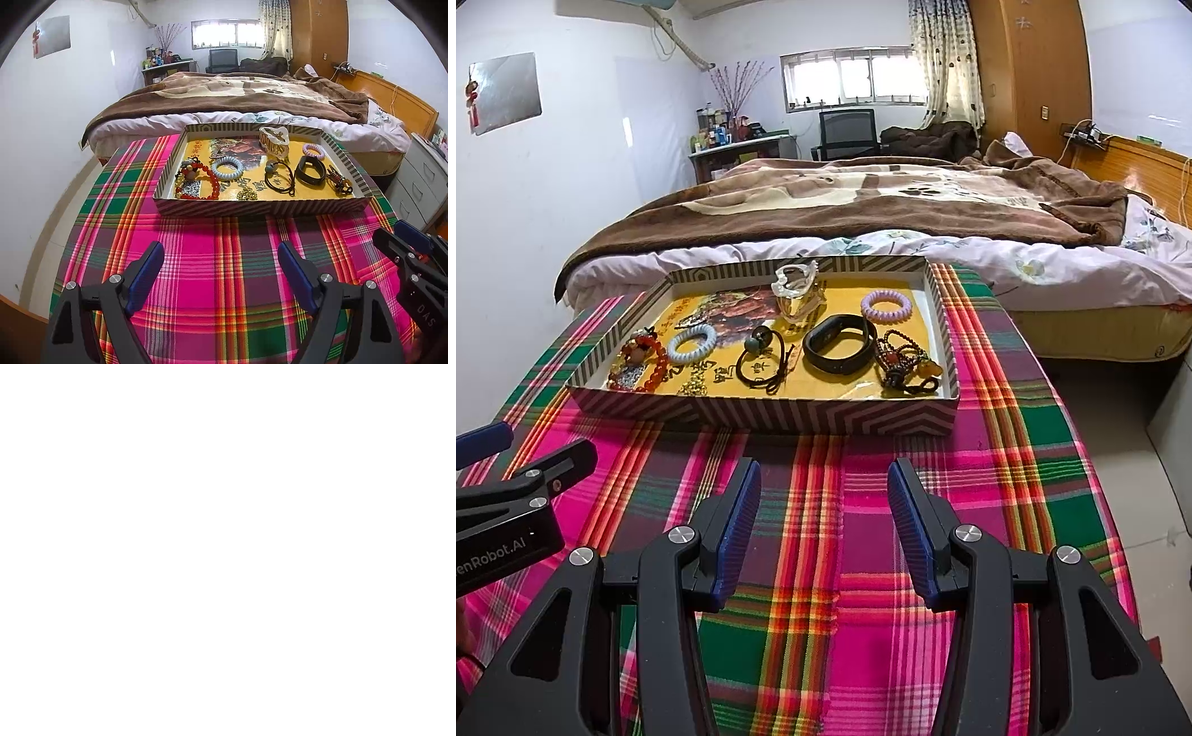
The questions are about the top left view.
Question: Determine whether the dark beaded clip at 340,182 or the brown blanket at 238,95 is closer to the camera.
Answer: The dark beaded clip.

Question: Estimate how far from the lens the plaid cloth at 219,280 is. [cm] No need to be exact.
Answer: 17 centimeters.

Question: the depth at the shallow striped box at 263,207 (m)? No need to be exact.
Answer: 0.20 meters.

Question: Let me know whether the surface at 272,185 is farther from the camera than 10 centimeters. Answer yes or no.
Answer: Yes.

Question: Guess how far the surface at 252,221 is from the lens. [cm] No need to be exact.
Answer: 22 centimeters.

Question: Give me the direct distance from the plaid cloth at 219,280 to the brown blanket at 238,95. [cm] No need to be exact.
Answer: 92 centimeters.

